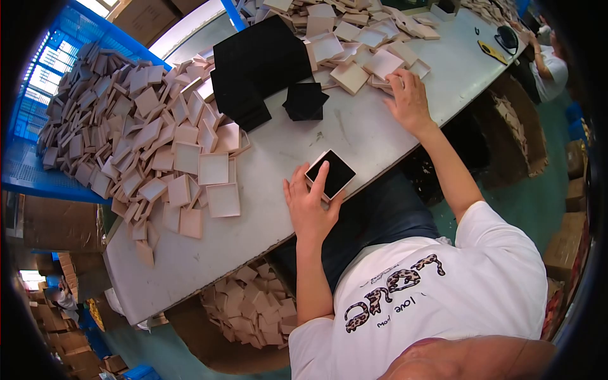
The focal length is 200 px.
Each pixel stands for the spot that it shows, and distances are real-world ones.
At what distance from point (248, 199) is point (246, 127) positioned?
172 millimetres

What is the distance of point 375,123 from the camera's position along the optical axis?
0.419 meters

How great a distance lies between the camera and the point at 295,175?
1.311 feet

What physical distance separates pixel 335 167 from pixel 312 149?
3.01 inches

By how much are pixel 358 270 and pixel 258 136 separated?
1.253ft

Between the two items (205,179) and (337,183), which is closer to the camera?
(337,183)

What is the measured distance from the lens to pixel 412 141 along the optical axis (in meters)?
0.402

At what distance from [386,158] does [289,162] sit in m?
0.218

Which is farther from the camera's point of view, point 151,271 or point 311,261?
point 151,271

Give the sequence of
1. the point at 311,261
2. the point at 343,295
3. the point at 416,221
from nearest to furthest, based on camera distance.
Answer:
the point at 343,295, the point at 311,261, the point at 416,221

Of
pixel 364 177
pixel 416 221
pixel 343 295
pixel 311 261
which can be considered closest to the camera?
pixel 343 295

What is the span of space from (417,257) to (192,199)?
1.676 ft

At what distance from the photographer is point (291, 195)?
39.8 cm

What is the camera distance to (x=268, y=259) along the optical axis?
624 mm

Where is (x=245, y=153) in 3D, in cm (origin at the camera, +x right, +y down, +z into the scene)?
(-14.3, -8.9, 45.6)

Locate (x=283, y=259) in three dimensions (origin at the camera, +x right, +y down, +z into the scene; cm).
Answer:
(-6.9, 22.3, 60.6)

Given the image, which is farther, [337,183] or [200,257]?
[200,257]

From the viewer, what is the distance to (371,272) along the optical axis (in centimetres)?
34.2

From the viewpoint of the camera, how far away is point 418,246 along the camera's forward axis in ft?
1.110

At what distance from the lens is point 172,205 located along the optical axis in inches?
16.95

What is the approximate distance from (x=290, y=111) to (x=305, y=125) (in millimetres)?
65

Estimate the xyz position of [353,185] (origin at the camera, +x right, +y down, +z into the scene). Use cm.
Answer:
(10.4, -1.1, 40.4)

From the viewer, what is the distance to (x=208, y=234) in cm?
44.4
